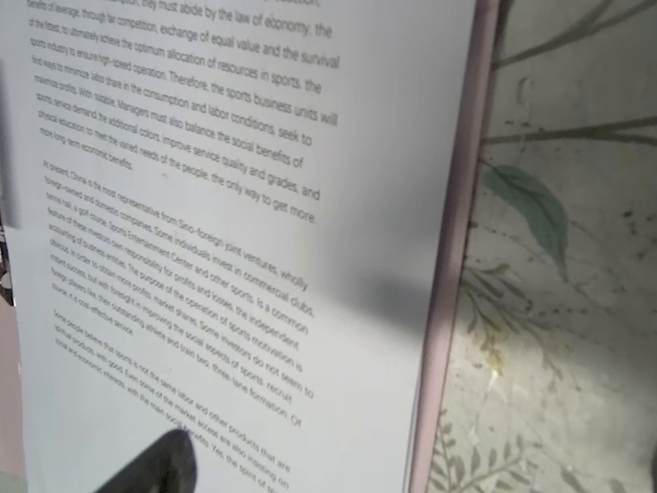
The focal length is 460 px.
What's the range from the camera to the spot at pixel x=207, y=444, in inches? No need to be exact.
=> Around 8 inches.
How long would a straight line from the spot at pixel x=318, y=286 to the spot at pixel x=465, y=419 be, in inches? No need to be exact.
=> The distance is about 2 inches.
Depth estimate for the spot at pixel x=225, y=256, please. (Unit: inches) No need to be exact.
=> Approximately 6 inches.
